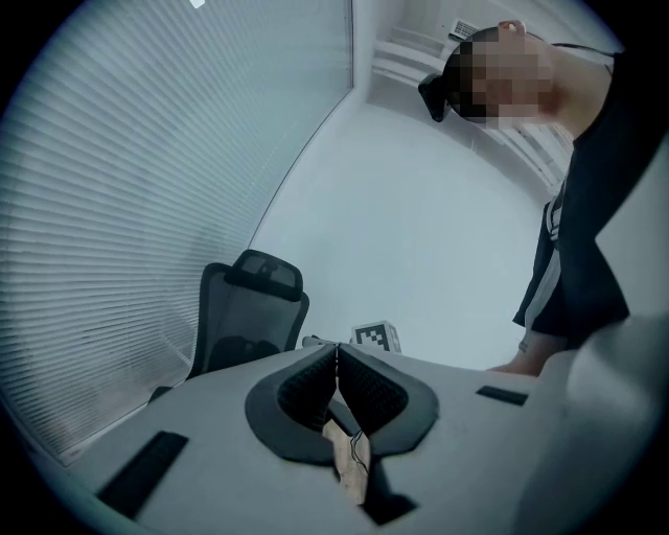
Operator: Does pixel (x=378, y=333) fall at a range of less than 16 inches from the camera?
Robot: yes
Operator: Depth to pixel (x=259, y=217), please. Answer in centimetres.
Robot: It's roughly 82.5 centimetres from the lens.
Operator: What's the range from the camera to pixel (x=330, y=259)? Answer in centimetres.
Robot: Approximately 88.8 centimetres.
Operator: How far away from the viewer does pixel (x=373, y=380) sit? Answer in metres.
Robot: 0.068 metres or so.
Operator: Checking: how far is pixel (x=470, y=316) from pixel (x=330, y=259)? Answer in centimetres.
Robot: Straight line: 105.5 centimetres.
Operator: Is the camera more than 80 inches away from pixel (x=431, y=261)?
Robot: no
